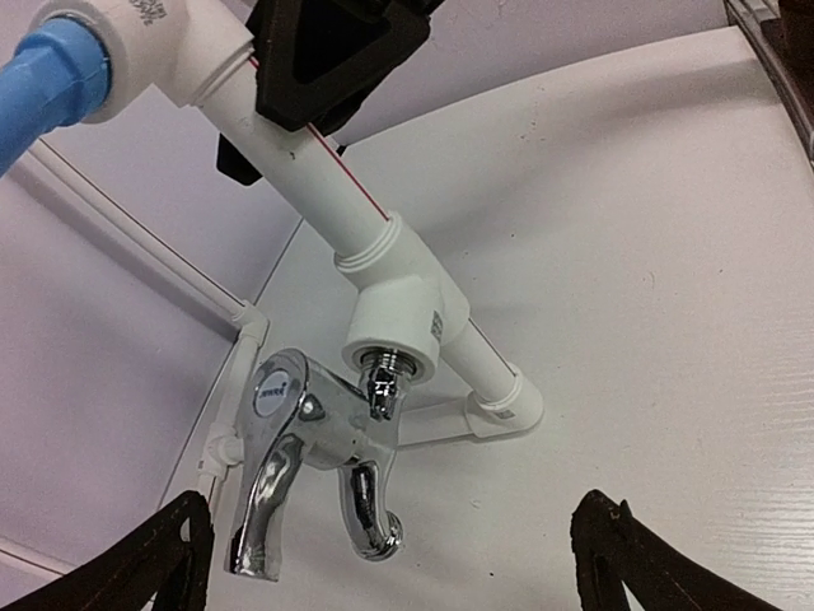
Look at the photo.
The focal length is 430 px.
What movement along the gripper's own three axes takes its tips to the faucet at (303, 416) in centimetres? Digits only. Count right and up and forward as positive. -2.6, 0.9, 2.6
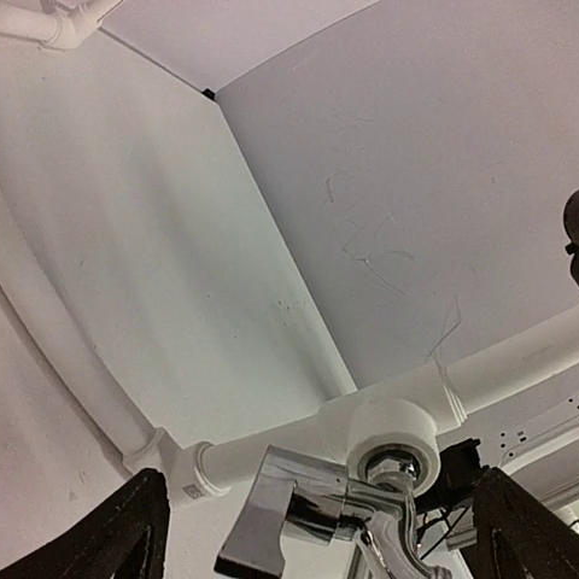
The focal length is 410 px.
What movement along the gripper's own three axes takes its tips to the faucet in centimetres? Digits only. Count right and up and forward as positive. -0.7, -2.2, 1.3
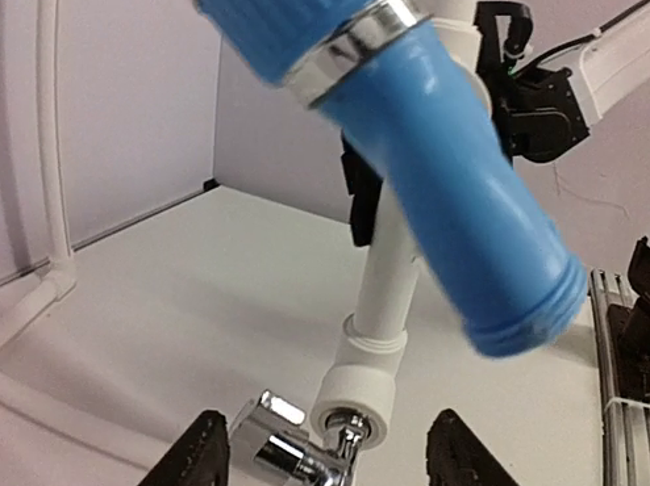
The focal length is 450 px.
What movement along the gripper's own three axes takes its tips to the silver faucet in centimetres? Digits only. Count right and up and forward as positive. -2.3, -5.8, 3.1
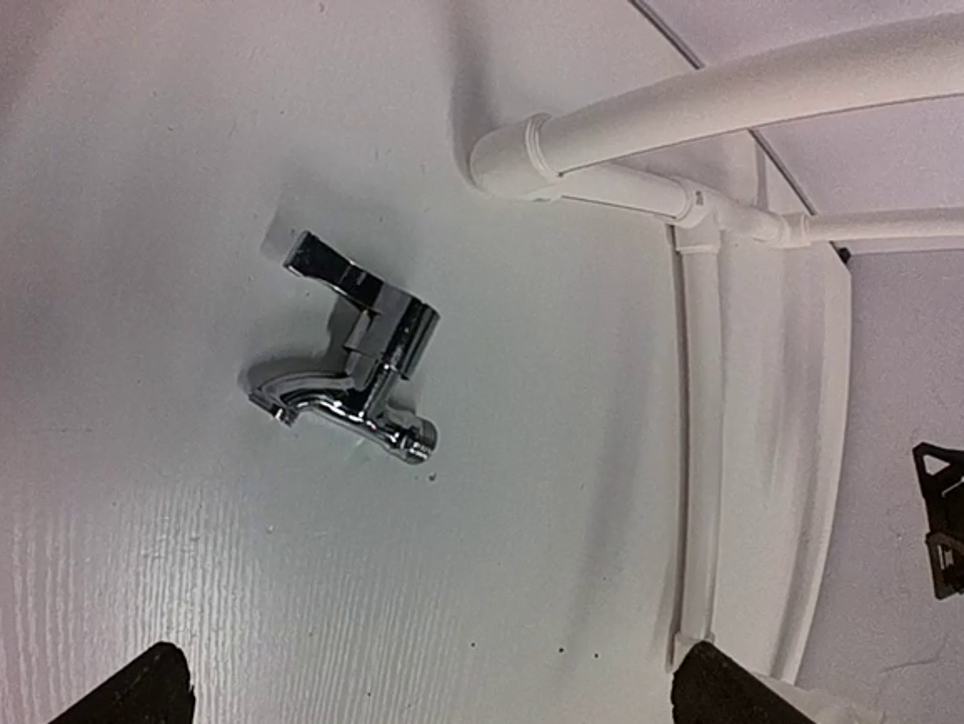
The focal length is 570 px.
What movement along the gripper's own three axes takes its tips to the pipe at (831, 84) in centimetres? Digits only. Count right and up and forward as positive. 11.7, 11.6, 8.9
